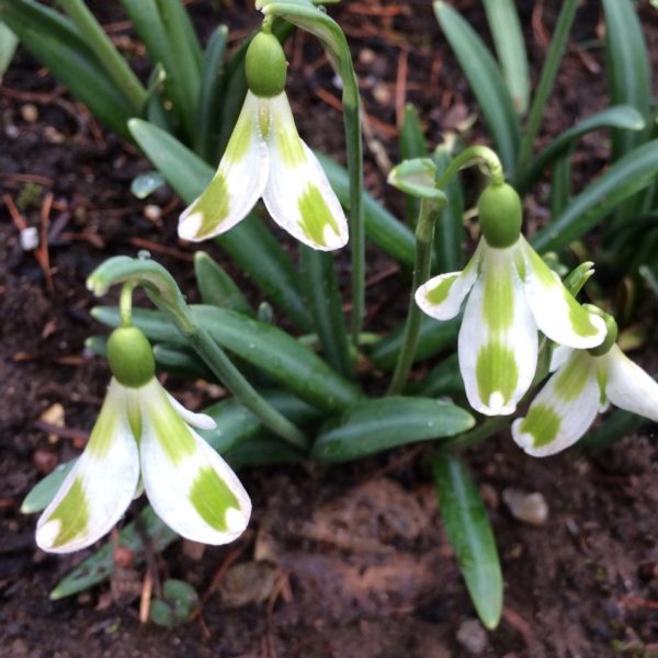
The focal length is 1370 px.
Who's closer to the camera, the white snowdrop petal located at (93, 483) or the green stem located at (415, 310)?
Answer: the white snowdrop petal
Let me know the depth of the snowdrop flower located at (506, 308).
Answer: 18.9 centimeters
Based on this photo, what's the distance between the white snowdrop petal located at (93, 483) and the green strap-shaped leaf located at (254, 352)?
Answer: 6.4 centimeters
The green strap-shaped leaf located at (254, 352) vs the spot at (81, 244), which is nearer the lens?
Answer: the green strap-shaped leaf located at (254, 352)
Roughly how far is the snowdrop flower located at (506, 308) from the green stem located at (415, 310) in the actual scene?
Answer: 4.0 centimeters
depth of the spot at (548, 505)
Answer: 28.2 centimeters
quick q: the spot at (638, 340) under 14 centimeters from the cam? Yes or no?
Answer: no
